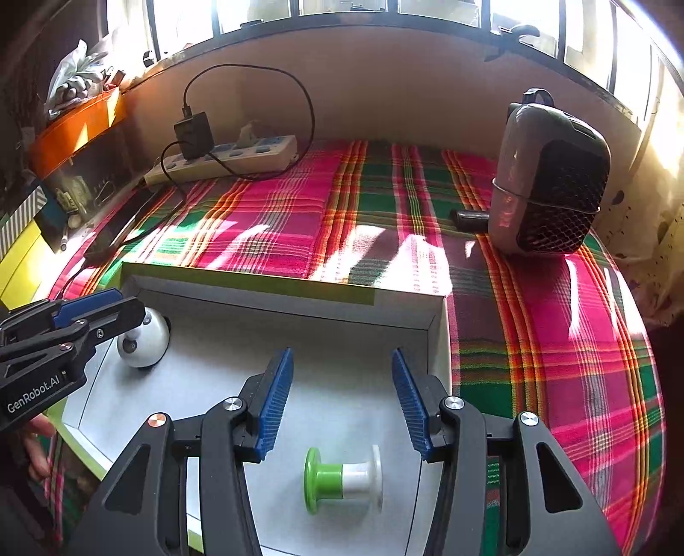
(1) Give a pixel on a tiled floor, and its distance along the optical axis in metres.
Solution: Tiled floor not found.
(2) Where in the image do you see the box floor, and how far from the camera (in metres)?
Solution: [222, 355], 0.149 metres
